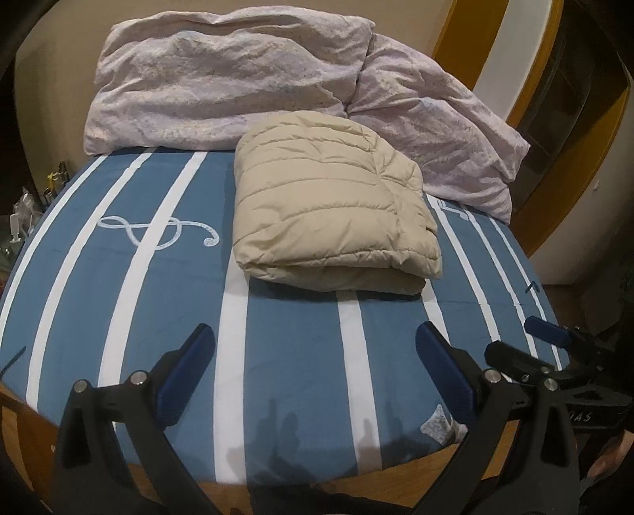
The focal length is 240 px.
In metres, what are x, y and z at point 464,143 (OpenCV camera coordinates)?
(0.334, -0.262, 0.435)

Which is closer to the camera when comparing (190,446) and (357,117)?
(190,446)

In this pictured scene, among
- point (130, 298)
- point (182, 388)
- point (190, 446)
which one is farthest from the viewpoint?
point (130, 298)

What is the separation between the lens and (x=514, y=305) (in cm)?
37.1

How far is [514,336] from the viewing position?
0.32 metres

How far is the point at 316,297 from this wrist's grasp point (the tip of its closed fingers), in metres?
0.14

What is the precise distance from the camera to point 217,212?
33.0 centimetres

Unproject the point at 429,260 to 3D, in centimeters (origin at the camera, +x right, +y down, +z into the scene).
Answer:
(12.8, 0.0, 25.7)

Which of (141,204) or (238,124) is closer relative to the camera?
(141,204)

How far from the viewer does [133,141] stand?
37.2cm

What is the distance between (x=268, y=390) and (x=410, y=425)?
0.493 feet

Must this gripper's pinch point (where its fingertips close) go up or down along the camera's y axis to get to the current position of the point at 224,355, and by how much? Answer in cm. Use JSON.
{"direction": "down", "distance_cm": 5.5}

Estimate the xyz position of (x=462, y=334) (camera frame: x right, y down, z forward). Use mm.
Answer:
(205, 105, 289)

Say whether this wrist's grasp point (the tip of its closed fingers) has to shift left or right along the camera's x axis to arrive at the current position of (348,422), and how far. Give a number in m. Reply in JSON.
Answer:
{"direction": "right", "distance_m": 0.031}

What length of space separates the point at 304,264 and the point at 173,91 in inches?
17.80

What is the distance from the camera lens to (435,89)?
1.281 ft

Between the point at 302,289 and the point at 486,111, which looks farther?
the point at 486,111

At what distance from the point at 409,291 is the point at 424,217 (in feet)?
0.32

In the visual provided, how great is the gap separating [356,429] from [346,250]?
6.76 inches

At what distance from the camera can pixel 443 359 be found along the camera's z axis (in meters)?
0.08

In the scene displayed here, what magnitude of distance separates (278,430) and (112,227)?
1.114 ft

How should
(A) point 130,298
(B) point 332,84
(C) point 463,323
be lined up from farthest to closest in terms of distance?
(B) point 332,84
(C) point 463,323
(A) point 130,298

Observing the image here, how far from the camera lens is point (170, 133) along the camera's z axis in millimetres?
388

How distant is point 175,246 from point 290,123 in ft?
0.80

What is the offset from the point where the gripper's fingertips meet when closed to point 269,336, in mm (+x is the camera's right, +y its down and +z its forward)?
(-45, 39, 100)

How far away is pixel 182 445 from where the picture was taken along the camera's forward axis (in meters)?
0.14

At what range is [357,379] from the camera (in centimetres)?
22.2
